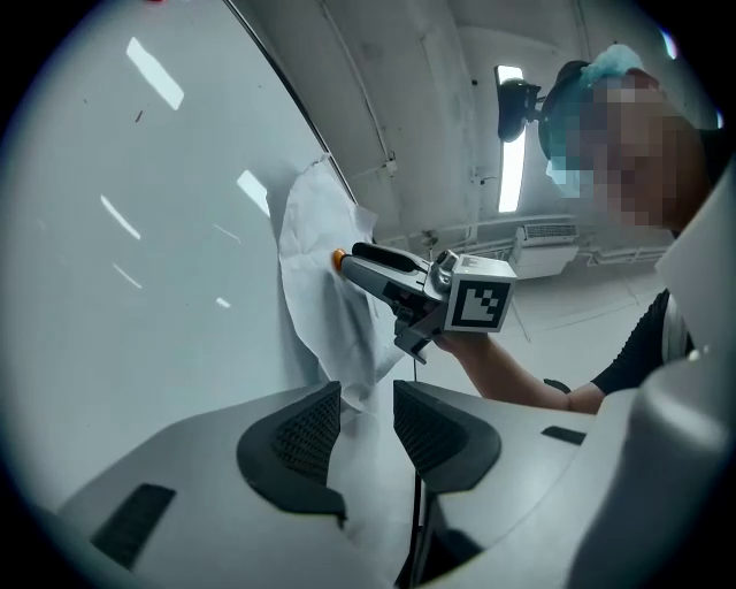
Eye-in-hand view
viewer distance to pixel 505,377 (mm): 179
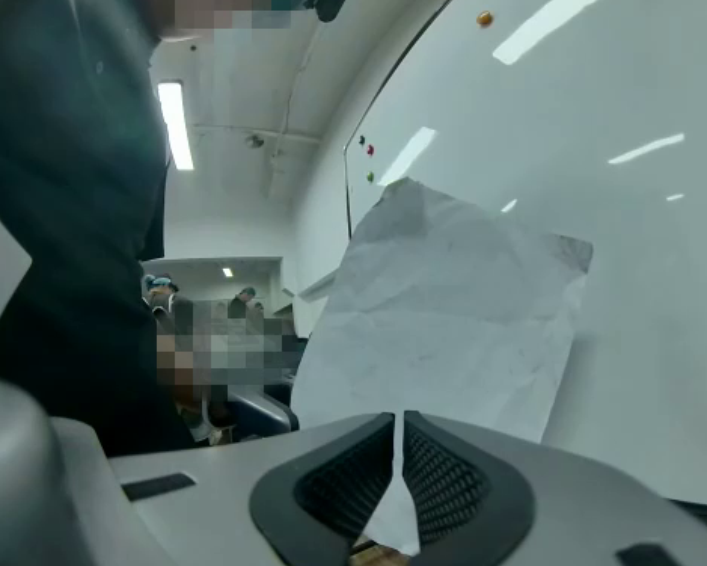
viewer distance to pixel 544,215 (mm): 204
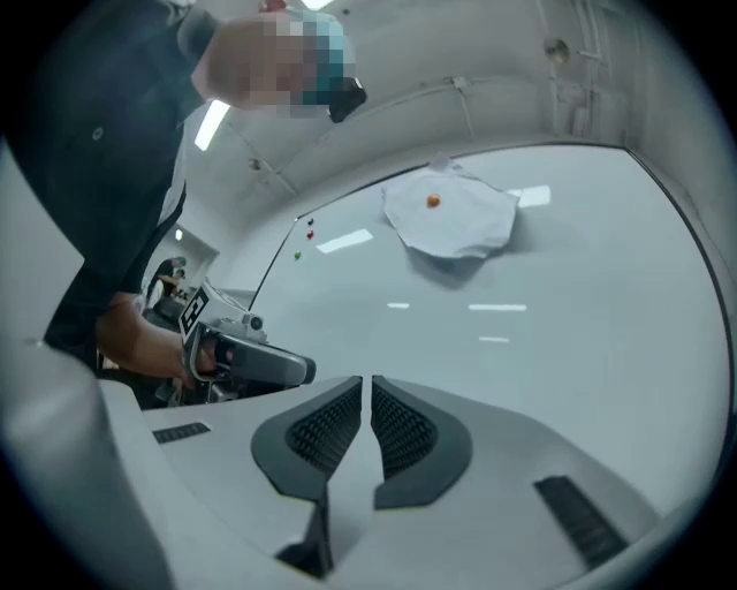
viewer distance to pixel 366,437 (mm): 193
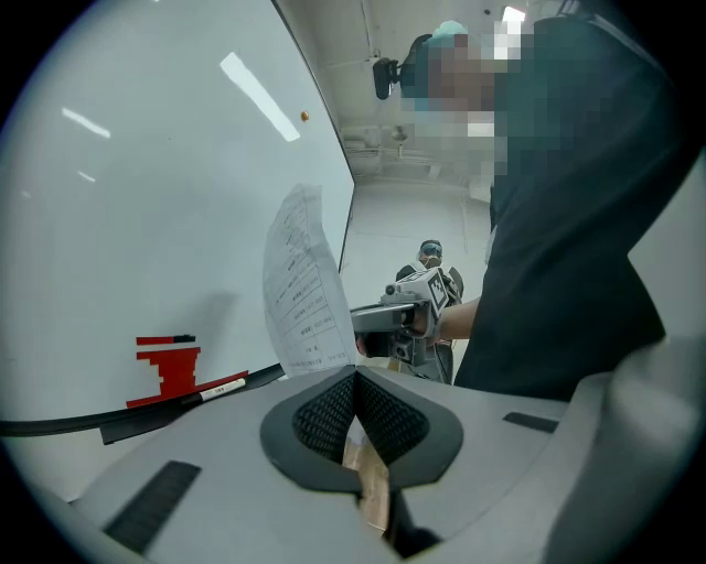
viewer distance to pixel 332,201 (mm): 640
